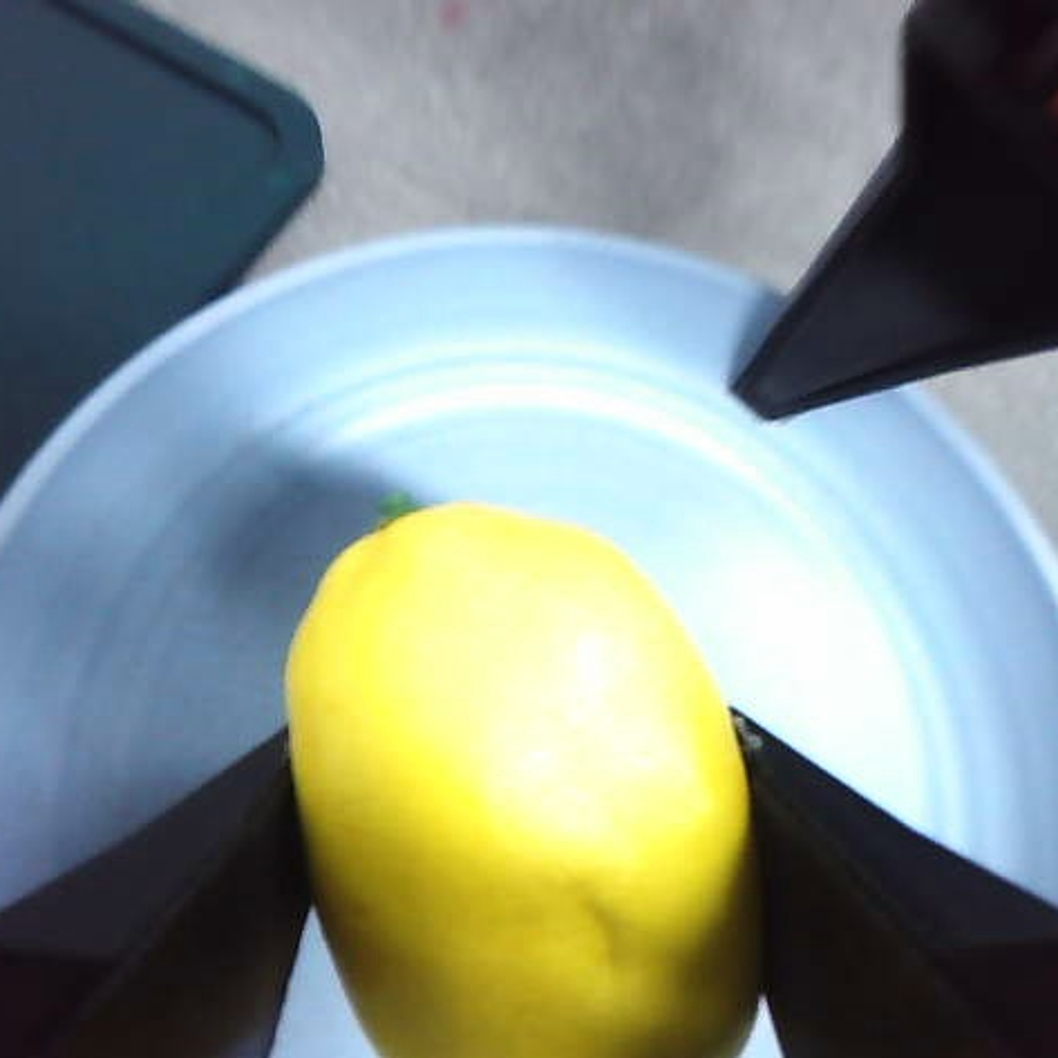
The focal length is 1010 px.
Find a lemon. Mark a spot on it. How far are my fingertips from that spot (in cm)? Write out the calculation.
Where the fingertips would meet: at (521, 743), depth ~ 13.3 cm
Lemon: at (522, 792), depth ~ 9.5 cm
Forward = object depth - fingertip depth = 9.5 - 13.3 = -3.8 cm
Right of the fingertips ~ 0.0 cm
Down from the fingertips ~ -0.3 cm
Straight-line distance = sqrt(forward**2 + right**2 + down**2) = sqrt((-3.8)**2 + 0.0**2 + (-0.3)**2) = 3.8 cm
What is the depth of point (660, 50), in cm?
33.9
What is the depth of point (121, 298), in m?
0.286
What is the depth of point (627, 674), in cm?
10.2
